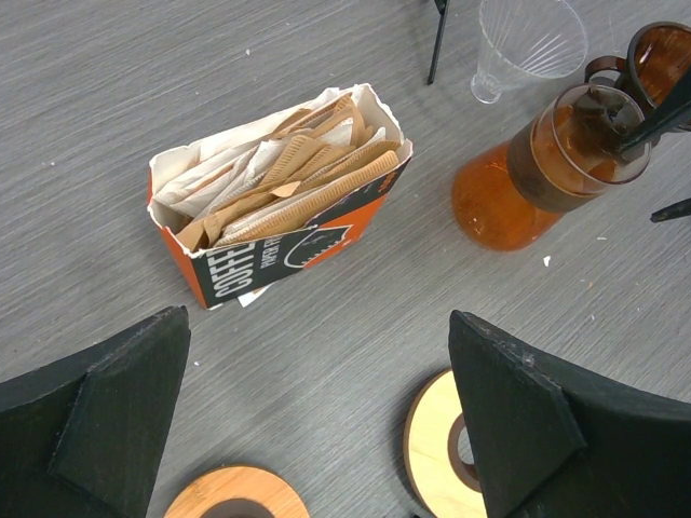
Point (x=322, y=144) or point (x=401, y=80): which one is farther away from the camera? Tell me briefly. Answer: Point (x=401, y=80) is farther.
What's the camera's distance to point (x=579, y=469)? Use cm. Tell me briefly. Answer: About 8 centimeters from the camera.
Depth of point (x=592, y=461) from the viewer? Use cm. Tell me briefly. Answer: Its depth is about 7 centimeters.
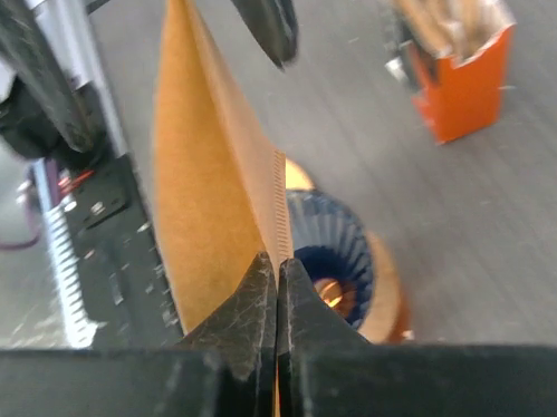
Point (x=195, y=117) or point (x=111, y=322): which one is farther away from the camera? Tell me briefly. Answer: Point (x=111, y=322) is farther.
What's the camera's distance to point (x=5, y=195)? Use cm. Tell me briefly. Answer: About 64 centimeters from the camera.
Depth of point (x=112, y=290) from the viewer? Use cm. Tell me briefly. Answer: Its depth is about 52 centimeters.
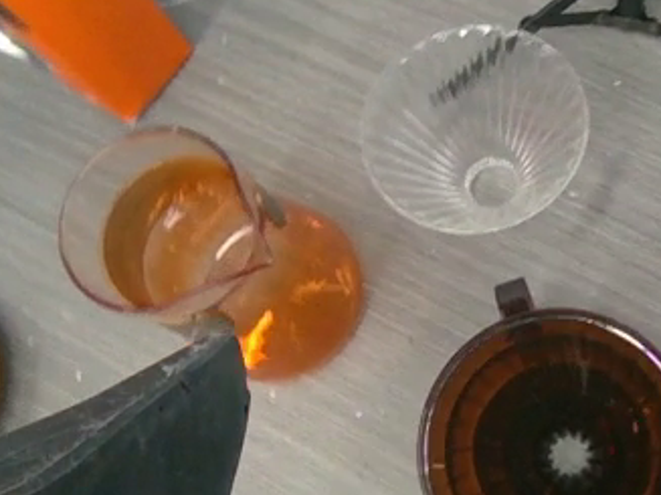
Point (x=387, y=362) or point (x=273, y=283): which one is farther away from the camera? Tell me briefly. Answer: Point (x=387, y=362) is farther.
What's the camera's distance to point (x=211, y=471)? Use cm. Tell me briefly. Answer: About 14 centimeters from the camera.
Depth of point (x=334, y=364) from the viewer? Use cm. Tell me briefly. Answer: Its depth is about 44 centimeters.
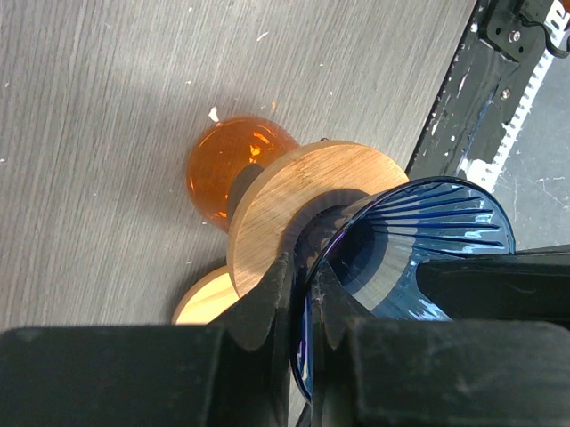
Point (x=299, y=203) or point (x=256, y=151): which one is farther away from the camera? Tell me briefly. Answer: Point (x=256, y=151) is farther.
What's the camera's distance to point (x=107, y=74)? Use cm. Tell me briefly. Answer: About 24 centimeters from the camera.
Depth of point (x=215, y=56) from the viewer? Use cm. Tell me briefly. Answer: Its depth is about 27 centimeters.
